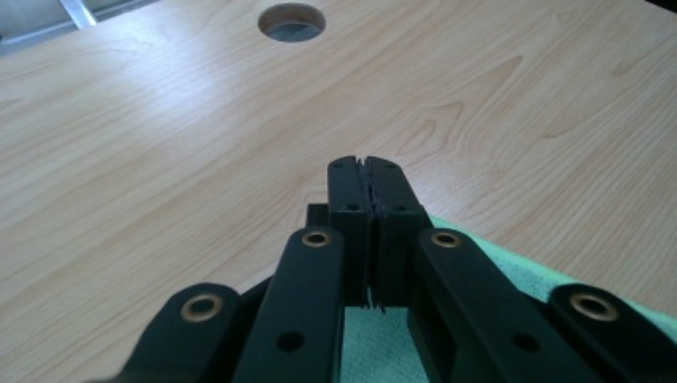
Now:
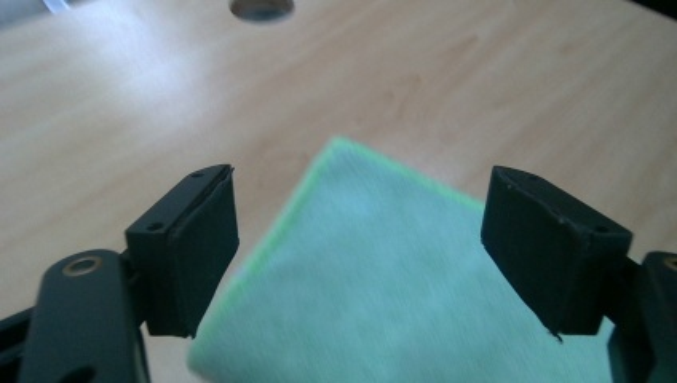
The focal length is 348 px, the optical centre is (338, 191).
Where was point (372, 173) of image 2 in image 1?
hidden
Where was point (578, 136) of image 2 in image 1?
[640, 171]
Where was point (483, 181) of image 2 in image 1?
[537, 223]
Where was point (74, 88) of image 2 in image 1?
[98, 113]
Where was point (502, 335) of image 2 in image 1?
out of view
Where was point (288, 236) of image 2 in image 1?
hidden
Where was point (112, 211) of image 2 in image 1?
[139, 253]
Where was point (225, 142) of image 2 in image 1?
[258, 176]
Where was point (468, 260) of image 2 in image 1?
hidden
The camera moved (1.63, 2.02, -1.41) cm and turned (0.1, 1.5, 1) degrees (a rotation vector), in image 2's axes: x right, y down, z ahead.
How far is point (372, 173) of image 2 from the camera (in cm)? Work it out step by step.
Same point in image 1: hidden, so can't triangulate
Depth by eye ≈ 18.6 cm
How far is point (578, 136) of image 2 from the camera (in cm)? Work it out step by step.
Same point in image 1: (640, 171)
Lens distortion: small
Without the rotation = (640, 171) rotated by (-0.1, -1.5, -1) degrees = (624, 167)
Parallax in x = 624 − 578 = 46 px
Pixels from centre = 624 − 338 = 286 px
Depth = (focal length × move right − pixels from centre × move ahead) / parallax = (348 × 1.63 − 286 × (-1.41)) / 46 = (567.24 − (-403.26)) / 46 = 970.5 / 46 = 21.1 cm
